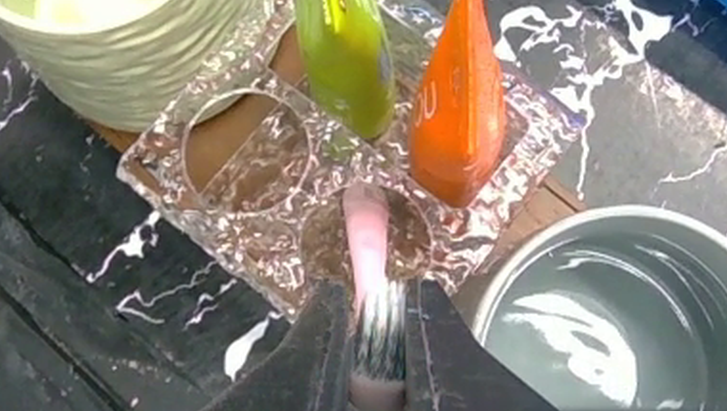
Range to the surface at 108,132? roughly 32.8 centimetres
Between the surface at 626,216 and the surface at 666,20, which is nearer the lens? the surface at 626,216
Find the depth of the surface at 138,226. roughly 35.1 centimetres
